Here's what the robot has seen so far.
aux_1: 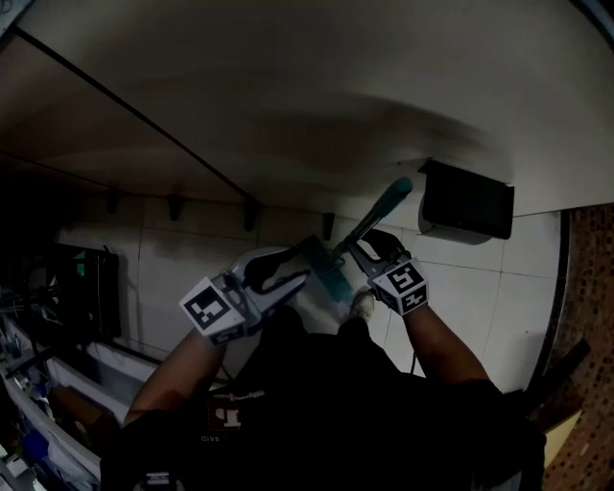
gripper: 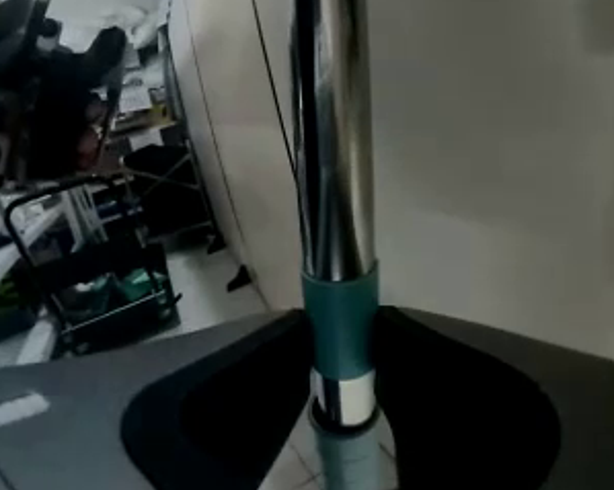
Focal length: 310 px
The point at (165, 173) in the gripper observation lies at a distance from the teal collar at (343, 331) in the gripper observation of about 2234 mm.
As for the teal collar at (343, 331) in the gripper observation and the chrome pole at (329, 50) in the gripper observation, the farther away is the teal collar.
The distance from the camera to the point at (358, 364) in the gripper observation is 112 mm.
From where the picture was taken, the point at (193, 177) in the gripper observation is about 2114 mm away.
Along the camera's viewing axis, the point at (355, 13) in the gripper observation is 67 mm out.
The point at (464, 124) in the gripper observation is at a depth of 174 mm.
